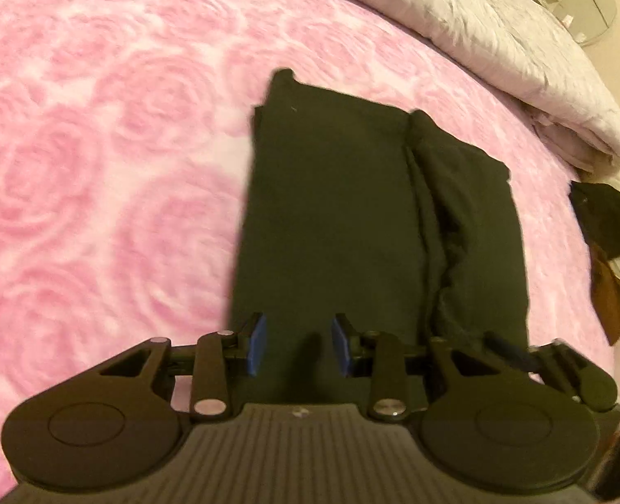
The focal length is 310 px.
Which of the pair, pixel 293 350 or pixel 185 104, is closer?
pixel 293 350

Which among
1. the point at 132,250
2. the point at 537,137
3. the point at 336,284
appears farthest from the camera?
the point at 537,137

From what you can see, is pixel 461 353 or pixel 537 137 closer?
pixel 461 353

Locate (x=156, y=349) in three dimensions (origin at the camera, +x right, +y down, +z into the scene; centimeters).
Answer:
(-4.8, 3.1, 8.4)

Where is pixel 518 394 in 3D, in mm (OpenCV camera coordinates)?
(53, 36, 57)

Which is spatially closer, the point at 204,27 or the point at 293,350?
the point at 293,350

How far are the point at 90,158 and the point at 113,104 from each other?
54 mm

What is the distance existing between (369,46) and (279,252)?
1.137ft

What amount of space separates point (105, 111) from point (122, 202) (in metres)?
0.085

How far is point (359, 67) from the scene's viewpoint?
0.327 meters

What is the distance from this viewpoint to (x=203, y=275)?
0.185 m

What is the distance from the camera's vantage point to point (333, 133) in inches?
9.91

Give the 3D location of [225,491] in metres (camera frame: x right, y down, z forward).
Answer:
(-0.014, 0.041, 0.039)

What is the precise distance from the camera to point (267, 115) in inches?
9.15

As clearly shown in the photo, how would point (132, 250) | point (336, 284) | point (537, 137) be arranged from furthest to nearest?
point (537, 137)
point (336, 284)
point (132, 250)

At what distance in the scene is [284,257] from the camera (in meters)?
0.196

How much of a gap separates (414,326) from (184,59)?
310 millimetres

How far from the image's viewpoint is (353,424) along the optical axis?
0.193ft

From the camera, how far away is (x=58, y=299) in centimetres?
13.5

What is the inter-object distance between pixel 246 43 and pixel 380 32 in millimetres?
249

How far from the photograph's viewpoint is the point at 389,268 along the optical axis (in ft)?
0.754

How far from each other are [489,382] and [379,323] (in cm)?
14.8

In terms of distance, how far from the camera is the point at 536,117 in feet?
1.860
